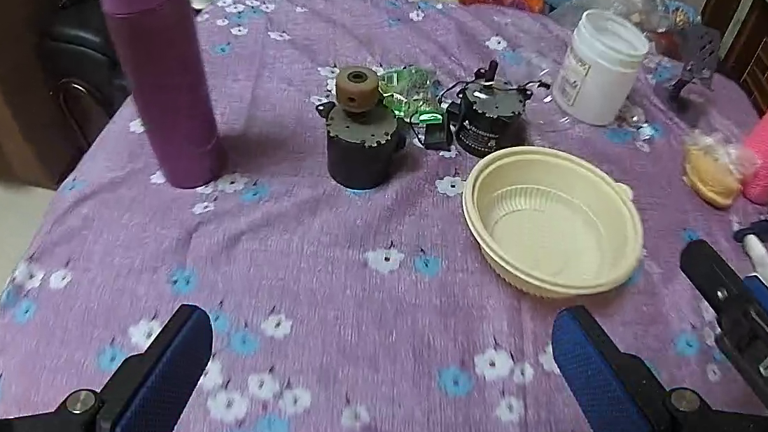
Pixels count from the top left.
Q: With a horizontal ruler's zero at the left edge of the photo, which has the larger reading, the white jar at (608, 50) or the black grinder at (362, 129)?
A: the white jar
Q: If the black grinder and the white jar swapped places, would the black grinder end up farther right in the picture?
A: yes
